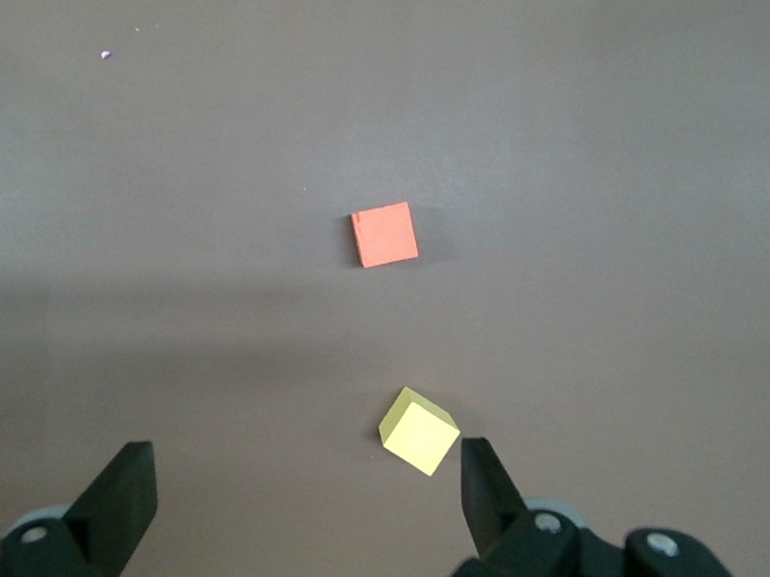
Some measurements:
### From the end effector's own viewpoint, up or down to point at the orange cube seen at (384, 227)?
In the wrist camera image, pointing straight at the orange cube seen at (384, 227) requires the gripper to move up.

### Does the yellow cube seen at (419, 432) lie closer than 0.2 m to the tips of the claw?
No

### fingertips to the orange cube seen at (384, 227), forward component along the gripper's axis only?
Measured along the approach axis, the fingertips are short of the orange cube seen at (384, 227) by 0.388 m.

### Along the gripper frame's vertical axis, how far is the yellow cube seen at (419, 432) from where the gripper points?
The up/down offset of the yellow cube seen at (419, 432) from the tool axis, in the tool frame, is 0.176 m down.

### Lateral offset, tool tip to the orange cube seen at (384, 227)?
Relative to the jaws, the side-to-side position of the orange cube seen at (384, 227) is 0.057 m to the right.

